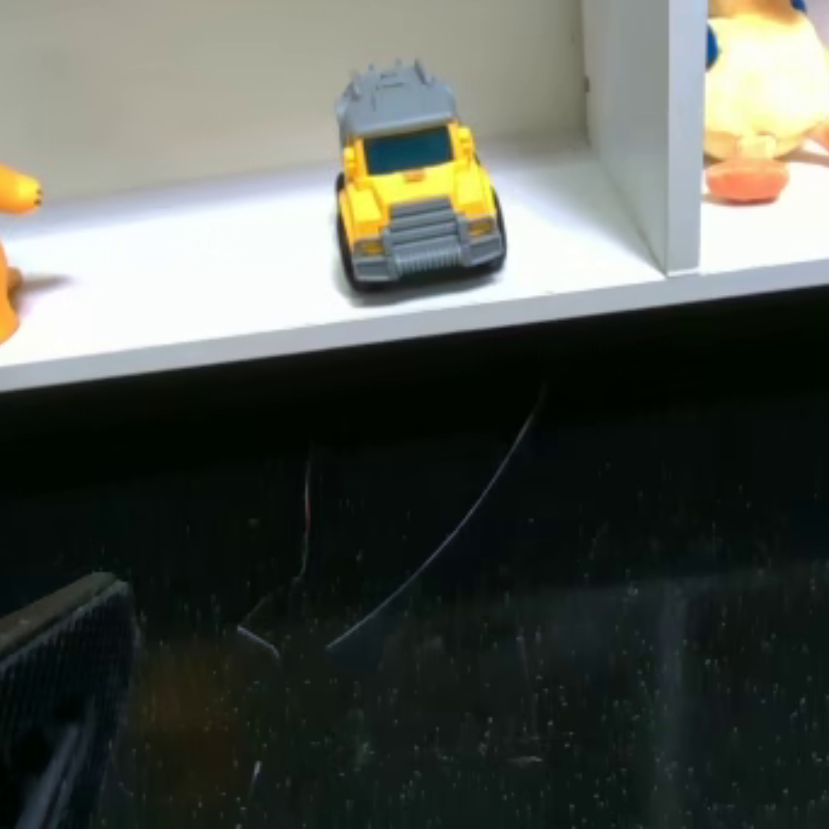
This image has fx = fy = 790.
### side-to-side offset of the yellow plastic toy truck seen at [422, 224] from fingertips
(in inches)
left 1.1 inches

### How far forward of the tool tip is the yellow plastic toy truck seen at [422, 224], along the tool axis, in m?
0.209 metres

